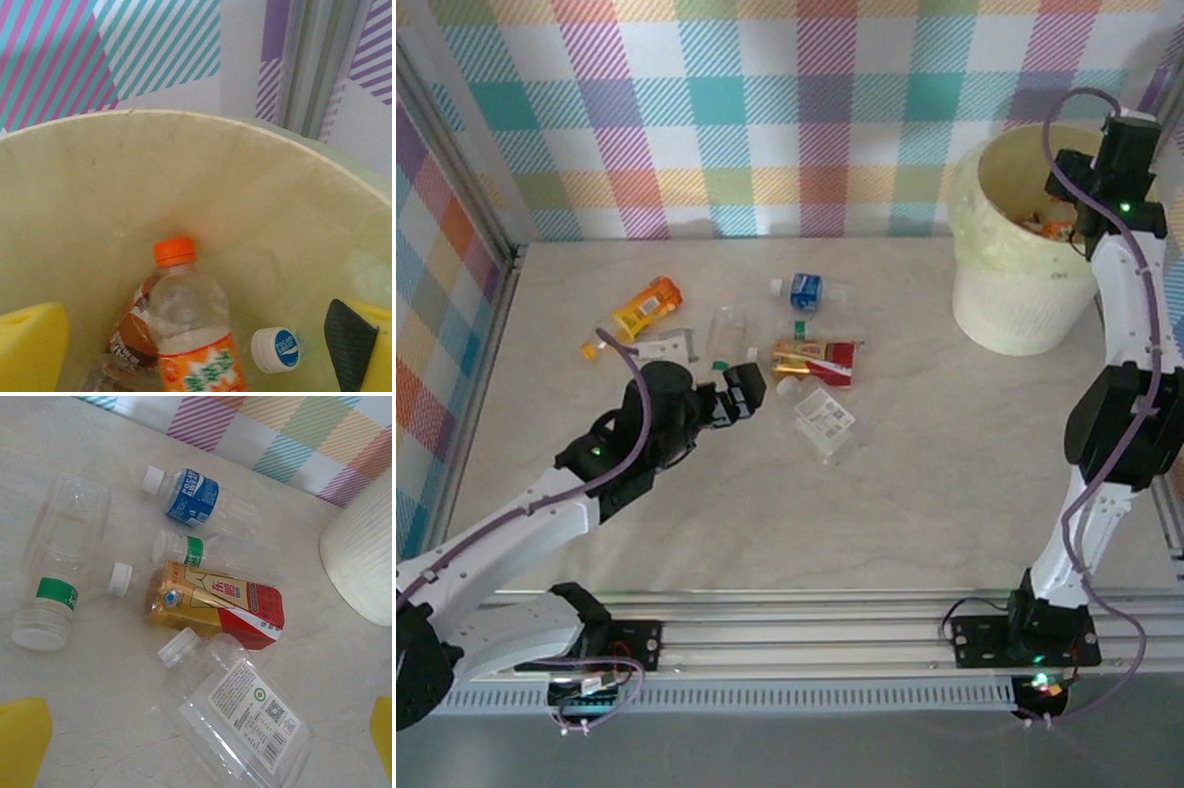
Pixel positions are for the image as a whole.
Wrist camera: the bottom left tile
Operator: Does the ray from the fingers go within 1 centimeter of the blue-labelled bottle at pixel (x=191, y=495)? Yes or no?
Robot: No
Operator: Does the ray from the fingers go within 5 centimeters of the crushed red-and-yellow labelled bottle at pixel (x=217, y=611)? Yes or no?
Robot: No
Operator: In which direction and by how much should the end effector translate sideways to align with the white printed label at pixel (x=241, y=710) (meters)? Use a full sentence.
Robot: The horizontal offset in the image from the tool tip to the white printed label at pixel (x=241, y=710) is 0.029 meters to the right.
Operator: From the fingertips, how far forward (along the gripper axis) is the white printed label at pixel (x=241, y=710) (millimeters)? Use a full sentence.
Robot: For the fingertips to be even with the white printed label at pixel (x=241, y=710), the arm must advance 138 millimeters.
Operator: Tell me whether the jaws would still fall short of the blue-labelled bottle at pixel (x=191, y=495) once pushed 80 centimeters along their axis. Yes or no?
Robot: No
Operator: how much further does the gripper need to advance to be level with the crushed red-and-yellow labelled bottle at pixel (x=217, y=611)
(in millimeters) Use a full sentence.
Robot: Looking down the gripper's axis, the fingertips are behind the crushed red-and-yellow labelled bottle at pixel (x=217, y=611) by 202 millimeters.
